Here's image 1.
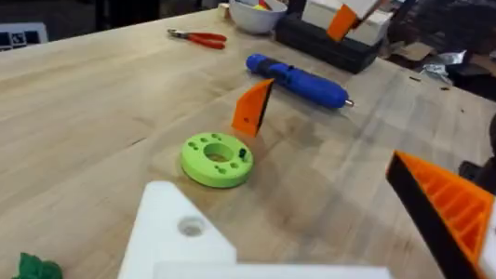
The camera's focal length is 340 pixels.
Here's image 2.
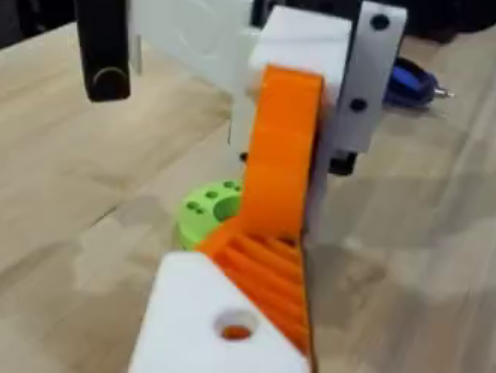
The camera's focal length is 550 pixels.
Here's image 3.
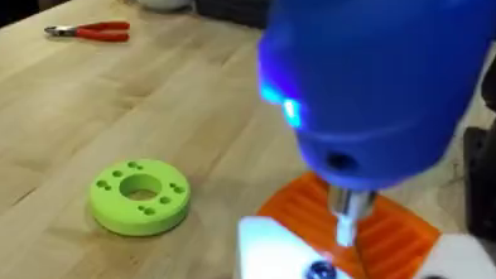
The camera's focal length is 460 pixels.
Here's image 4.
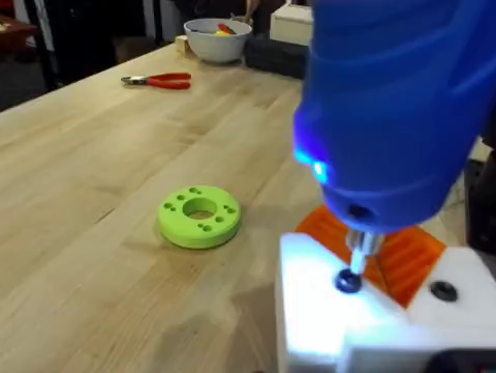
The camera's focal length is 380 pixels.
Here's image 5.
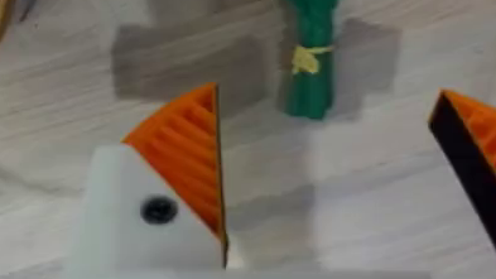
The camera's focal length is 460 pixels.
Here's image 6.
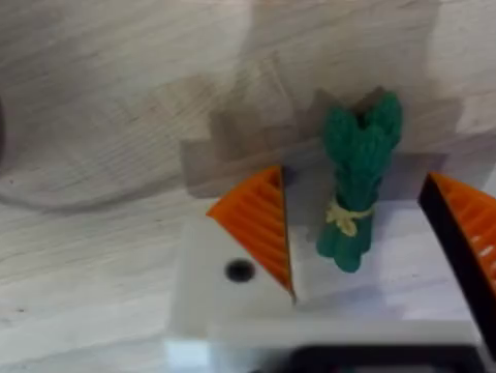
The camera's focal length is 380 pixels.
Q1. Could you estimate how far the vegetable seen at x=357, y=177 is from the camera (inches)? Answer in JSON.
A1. {"result_in": 7.4}

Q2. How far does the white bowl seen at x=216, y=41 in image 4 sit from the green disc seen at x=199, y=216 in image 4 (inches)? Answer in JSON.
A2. {"result_in": 20.0}

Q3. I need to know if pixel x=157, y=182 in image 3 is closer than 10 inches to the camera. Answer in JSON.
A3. {"result": false}

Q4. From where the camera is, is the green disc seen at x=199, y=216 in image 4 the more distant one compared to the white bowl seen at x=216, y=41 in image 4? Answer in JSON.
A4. {"result": false}

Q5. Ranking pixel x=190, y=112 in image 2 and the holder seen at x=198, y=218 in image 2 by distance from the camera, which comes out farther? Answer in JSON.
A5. {"result": "pixel x=190, y=112 in image 2"}

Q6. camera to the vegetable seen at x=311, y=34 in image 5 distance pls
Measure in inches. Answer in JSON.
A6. {"result_in": 10.9}

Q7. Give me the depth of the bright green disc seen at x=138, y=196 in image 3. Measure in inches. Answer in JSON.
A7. {"result_in": 16.4}

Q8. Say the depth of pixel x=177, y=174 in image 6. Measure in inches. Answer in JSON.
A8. {"result_in": 7.5}

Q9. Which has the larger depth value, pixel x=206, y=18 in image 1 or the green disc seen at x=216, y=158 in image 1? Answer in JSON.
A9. {"result": "pixel x=206, y=18 in image 1"}

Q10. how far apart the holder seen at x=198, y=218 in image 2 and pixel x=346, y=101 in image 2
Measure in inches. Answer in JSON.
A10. {"result_in": 8.0}

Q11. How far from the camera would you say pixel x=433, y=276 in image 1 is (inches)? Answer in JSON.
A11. {"result_in": 14.3}

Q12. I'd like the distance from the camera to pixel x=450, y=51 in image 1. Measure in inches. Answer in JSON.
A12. {"result_in": 64.5}

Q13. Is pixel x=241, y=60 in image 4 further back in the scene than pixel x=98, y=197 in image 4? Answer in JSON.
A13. {"result": true}

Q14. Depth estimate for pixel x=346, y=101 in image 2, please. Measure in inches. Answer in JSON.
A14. {"result_in": 9.2}

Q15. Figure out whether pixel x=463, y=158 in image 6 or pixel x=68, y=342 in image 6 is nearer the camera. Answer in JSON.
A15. {"result": "pixel x=463, y=158 in image 6"}

